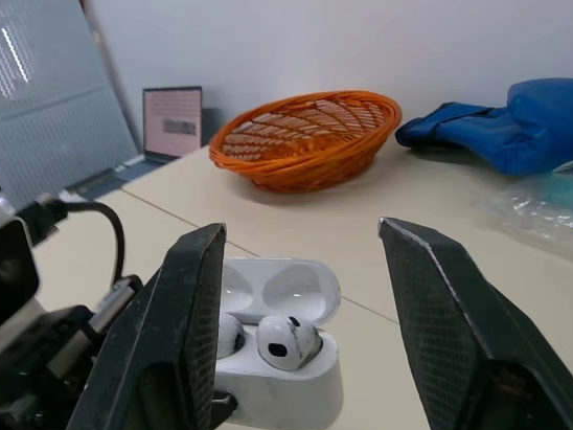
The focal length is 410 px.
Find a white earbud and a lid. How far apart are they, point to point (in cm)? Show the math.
White earbud: at (230, 329), depth: about 15.5 cm
Lid: at (260, 287), depth: about 15.8 cm
Gap in the image plane: about 1.9 cm
Depth gap = 15.8 - 15.5 = 0.3 cm
Total distance = sqrt(gap in the image plane^2 + depth gap^2) = sqrt(1.9^2 + 0.3^2) = 1.9 cm
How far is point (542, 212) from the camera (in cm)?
40.6
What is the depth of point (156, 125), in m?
1.156
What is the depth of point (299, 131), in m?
0.716
